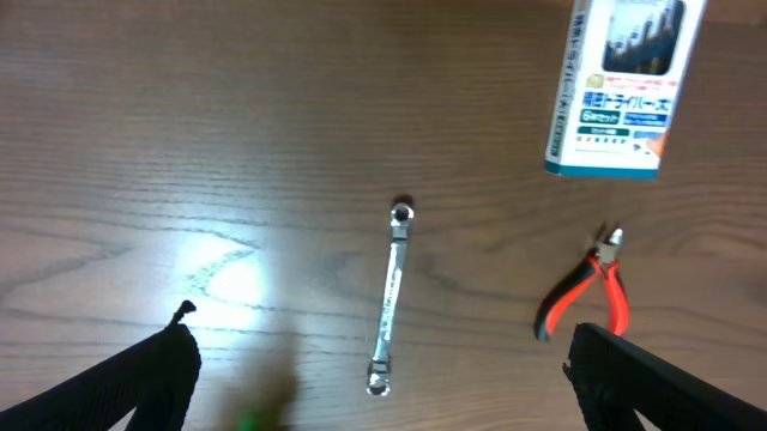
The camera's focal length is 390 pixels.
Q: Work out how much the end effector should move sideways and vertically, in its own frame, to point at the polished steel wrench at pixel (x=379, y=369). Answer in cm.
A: 0.2 centimetres to the left and 17.9 centimetres down
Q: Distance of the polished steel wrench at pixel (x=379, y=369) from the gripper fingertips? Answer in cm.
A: around 24.5 centimetres
